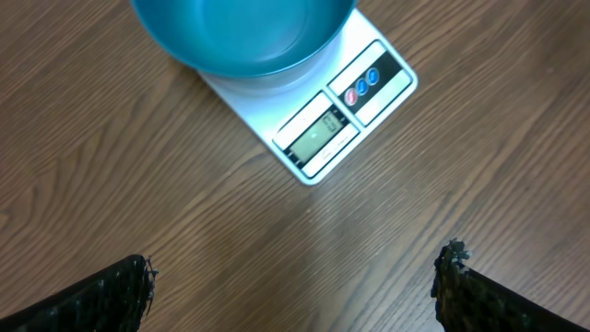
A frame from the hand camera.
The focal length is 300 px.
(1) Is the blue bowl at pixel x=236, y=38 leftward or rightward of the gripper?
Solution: From what I can see, left.
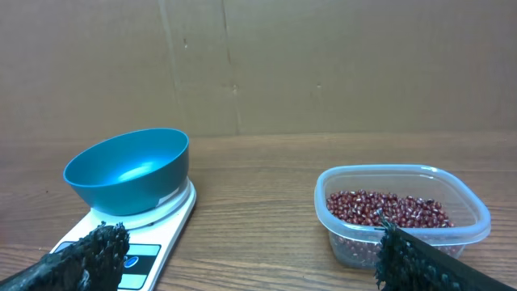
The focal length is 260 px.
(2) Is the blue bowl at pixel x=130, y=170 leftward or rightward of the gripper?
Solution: From what I can see, left.
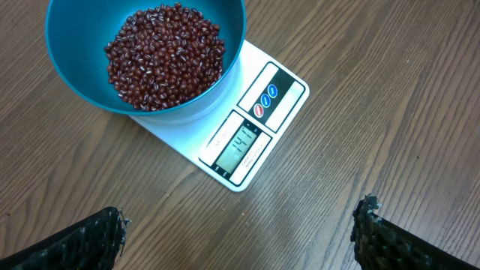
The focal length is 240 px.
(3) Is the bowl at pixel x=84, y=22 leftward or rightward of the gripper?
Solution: From what I can see, left.
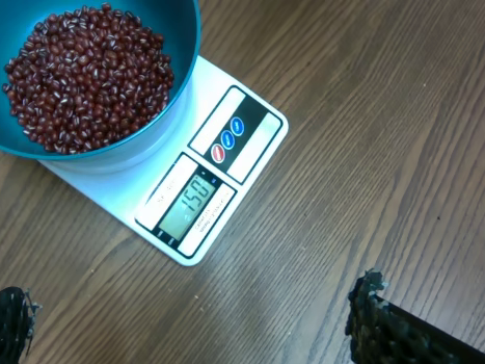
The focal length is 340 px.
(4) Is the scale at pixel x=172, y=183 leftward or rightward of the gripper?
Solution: From what I can see, left.
